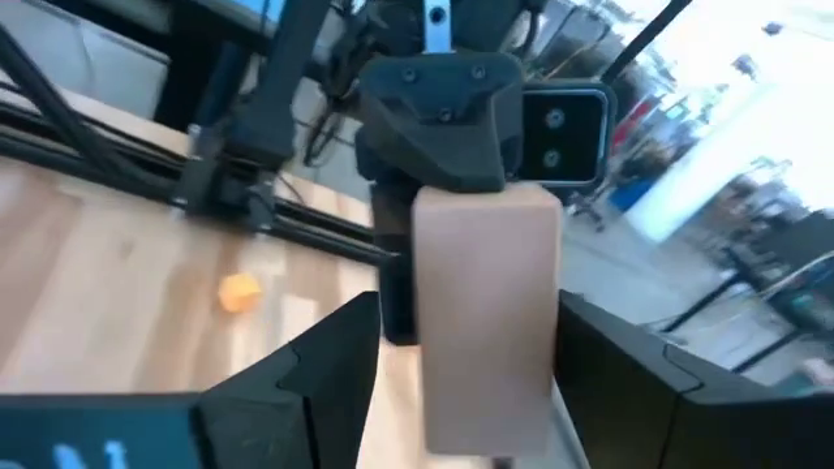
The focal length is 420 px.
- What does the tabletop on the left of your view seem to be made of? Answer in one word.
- Wood
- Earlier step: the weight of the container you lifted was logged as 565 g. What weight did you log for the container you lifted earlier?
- 565 g
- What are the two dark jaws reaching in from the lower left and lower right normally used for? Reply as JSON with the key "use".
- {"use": "gripping and holding objects"}
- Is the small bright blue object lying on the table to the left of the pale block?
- There is a small object on the table there, but it is orange, not blue.
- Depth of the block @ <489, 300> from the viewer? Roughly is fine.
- It's 4 inches away.
